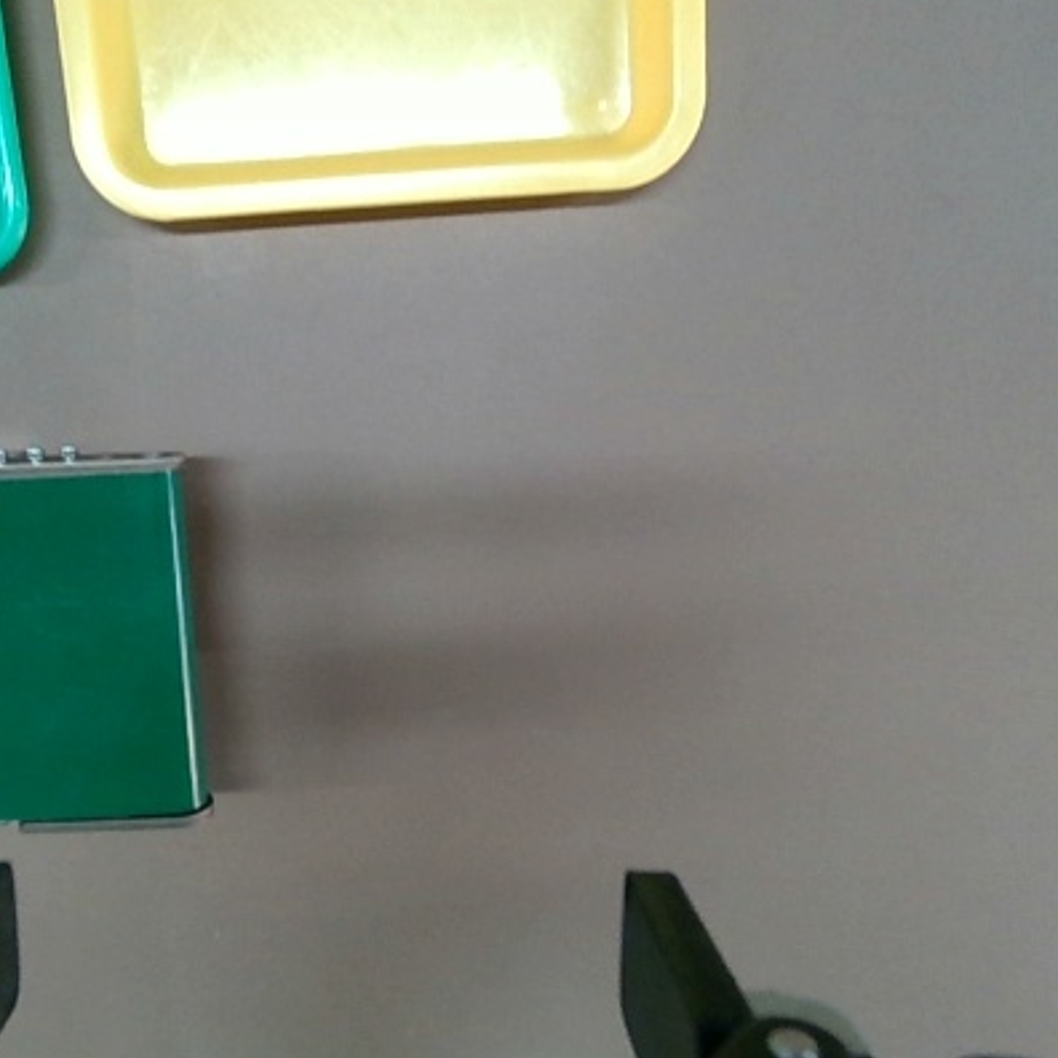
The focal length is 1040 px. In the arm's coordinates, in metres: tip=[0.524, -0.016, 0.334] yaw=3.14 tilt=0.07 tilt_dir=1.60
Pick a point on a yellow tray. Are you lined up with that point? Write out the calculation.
Yellow tray: at (287, 41)
Where the gripper would land: (365, 516)
Gap right in the picture ≈ -0.029 m
Gap up in the picture ≈ 0.211 m
Picture right, in the arm's axes = (cos(yaw), sin(yaw)) = (cos(3.14), sin(3.14)) = (-1.000, 0.002)
Picture up, in the arm's axes = (-sin(yaw), cos(yaw)) = (-0.002, -1.000)
Move = gap right × picture right + gap up × picture up = -0.029 × (-1.000, 0.002) + 0.211 × (-0.002, -1.000) = (0.029, -0.211) m
Goal = tip + move = (0.524, -0.016) + (0.029, -0.211) = (0.553, -0.227) m
Length of the move = √(0.029² + (-0.211)²) = 0.213 m
Lined up (within 0.02 m)? 0.213 ≥ 0.02, so no
